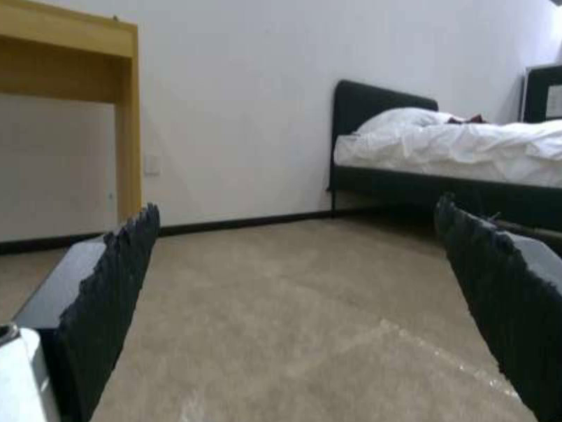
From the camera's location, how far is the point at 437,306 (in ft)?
4.24

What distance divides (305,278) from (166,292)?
0.59 m

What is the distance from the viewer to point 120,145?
1.68m

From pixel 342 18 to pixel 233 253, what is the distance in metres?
1.73

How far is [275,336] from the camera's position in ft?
3.44

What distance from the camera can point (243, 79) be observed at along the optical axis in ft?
7.38

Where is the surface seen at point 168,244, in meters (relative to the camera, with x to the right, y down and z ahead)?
(-0.622, 0.140, 1.880)

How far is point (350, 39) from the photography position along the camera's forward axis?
2.77m

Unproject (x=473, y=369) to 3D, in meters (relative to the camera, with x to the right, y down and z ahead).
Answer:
(0.519, 0.320, 0.928)

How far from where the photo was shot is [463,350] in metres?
1.02

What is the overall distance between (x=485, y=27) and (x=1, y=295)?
466.0 cm

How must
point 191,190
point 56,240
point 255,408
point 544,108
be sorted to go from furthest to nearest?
point 544,108
point 191,190
point 56,240
point 255,408

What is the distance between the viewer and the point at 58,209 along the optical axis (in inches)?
67.69

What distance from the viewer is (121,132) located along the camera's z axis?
64.74 inches

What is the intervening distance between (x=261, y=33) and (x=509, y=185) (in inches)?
62.88

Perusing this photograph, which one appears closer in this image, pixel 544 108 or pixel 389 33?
pixel 389 33

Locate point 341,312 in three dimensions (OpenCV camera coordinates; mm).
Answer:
(214, 268, 1209)

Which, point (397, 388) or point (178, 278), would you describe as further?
point (178, 278)

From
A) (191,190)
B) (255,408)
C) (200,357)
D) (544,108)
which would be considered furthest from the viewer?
(544,108)

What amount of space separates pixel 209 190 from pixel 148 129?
455 millimetres

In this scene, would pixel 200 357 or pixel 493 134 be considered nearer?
pixel 200 357

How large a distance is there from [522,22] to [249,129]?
13.650 feet

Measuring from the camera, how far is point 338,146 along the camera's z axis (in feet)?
8.88
